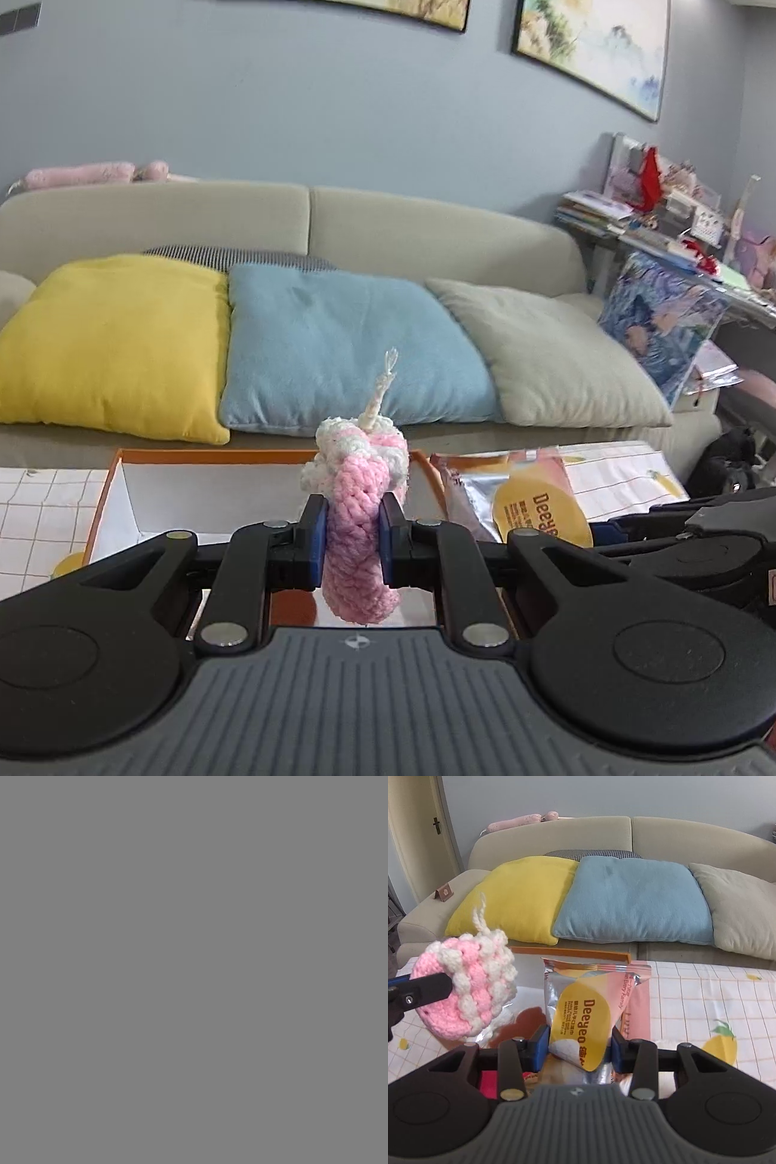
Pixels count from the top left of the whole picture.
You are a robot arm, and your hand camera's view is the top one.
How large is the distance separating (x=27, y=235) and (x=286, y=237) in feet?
2.466

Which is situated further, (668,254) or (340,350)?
(668,254)

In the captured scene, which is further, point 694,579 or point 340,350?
point 340,350

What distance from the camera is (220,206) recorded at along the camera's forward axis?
1.067 metres

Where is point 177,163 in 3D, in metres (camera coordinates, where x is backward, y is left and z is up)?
(-1.098, 0.611, 0.676)

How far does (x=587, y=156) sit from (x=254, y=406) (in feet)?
5.376

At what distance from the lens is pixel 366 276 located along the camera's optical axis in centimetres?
84.4

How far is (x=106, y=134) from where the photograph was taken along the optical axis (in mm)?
971

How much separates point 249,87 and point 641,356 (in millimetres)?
1290

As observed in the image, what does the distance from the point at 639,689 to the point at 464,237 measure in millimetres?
1373

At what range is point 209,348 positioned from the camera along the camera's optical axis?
0.595m

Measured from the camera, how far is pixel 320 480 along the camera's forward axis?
148mm

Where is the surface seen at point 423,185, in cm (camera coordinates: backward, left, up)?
(-136.6, -12.5, 66.6)

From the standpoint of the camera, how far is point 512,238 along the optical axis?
1365 millimetres

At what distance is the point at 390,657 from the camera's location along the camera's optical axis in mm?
55

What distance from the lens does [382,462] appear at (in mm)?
147
